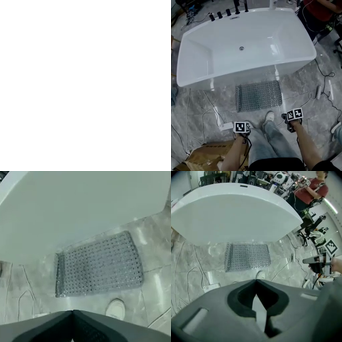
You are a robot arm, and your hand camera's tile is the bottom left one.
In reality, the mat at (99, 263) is 14.0 inches wide.
